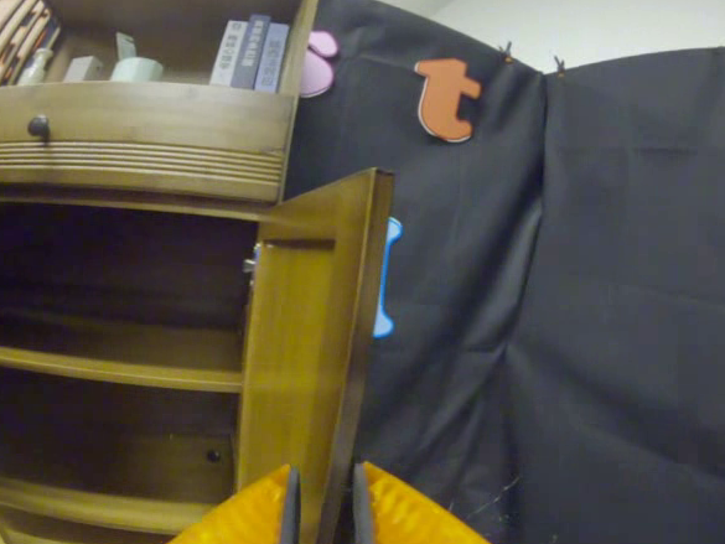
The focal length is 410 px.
<question>how far away is the surface at [402, 50] from the camera in this shot</question>
<answer>Approximately 878 mm</answer>
<question>Any idea how far the surface at [146, 195] is from the surface at [294, 5]?</question>
<answer>Approximately 549 mm</answer>
<question>From the camera's point of view, which is nearer: the surface at [294, 5] or the surface at [581, 200]?</question>
<answer>The surface at [294, 5]</answer>
